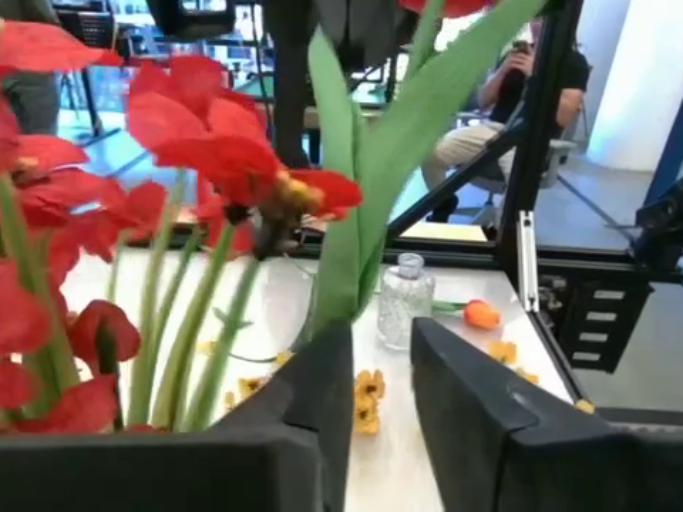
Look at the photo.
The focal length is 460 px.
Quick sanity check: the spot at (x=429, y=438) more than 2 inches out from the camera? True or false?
True
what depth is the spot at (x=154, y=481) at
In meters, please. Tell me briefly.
The spot at (x=154, y=481) sits 0.036 meters from the camera.
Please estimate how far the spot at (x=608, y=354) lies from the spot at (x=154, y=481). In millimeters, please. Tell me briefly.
Taking depth into account, the spot at (x=608, y=354) and the spot at (x=154, y=481) are 889 millimeters apart.
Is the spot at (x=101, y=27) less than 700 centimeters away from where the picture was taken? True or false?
True
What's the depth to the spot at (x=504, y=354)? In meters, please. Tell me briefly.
Along the camera's viewing axis, the spot at (x=504, y=354) is 0.482 meters out.
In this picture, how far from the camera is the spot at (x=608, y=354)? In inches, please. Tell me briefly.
The depth of the spot at (x=608, y=354) is 30.6 inches.
